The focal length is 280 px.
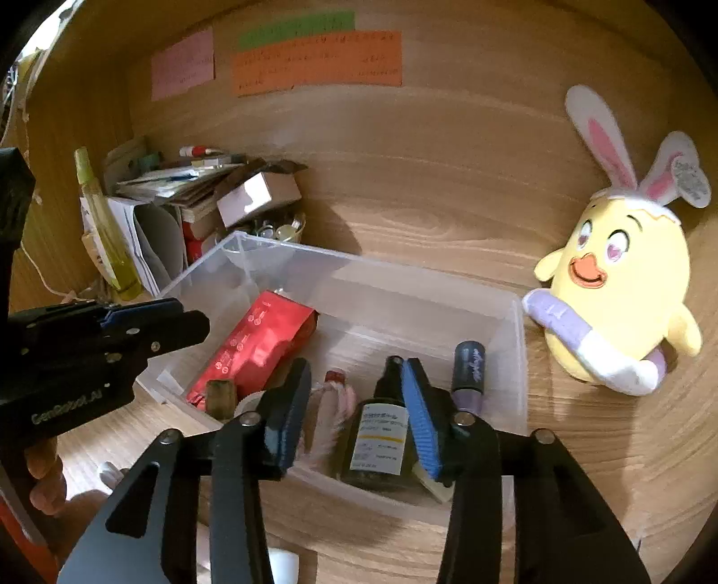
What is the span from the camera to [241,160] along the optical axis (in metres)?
0.310

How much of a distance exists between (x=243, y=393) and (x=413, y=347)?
0.150m

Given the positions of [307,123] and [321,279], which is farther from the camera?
[307,123]

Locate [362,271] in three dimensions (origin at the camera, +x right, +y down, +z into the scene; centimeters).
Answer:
(0.7, -2.2, 21.8)

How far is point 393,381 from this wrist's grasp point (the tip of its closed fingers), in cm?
6.0

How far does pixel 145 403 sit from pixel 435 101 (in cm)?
39.7

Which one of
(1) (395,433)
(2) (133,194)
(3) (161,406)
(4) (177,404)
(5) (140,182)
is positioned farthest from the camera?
(5) (140,182)

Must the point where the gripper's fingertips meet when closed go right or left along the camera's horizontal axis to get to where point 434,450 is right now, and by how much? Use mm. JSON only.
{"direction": "right", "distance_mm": 22}

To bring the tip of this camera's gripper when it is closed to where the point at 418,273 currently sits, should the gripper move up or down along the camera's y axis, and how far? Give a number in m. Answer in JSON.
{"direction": "up", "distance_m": 0.055}

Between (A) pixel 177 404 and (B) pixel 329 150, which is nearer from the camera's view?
(A) pixel 177 404

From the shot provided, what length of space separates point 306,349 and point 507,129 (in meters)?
0.290

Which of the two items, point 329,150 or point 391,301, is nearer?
point 391,301

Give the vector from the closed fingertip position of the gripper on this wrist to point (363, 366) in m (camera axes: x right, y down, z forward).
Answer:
(0.007, 0.021, 0.100)

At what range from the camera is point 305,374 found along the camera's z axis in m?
0.104

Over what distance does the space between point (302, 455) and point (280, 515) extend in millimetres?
48

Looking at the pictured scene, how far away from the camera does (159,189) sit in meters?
0.221

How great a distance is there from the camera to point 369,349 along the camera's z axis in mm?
243

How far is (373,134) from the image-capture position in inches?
10.07

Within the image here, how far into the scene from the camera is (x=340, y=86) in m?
0.229

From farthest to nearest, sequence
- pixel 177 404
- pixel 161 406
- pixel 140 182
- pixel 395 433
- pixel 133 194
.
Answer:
pixel 140 182 → pixel 133 194 → pixel 161 406 → pixel 395 433 → pixel 177 404

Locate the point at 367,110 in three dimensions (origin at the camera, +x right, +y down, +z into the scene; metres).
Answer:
(0.014, -0.195, 0.240)

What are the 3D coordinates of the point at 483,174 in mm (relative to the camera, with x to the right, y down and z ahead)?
(135, -128, 246)

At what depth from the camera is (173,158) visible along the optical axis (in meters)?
0.335

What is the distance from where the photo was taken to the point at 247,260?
0.262 meters

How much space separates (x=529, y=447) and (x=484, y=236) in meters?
0.269

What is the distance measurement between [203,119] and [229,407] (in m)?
0.367

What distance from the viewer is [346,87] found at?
0.228 meters
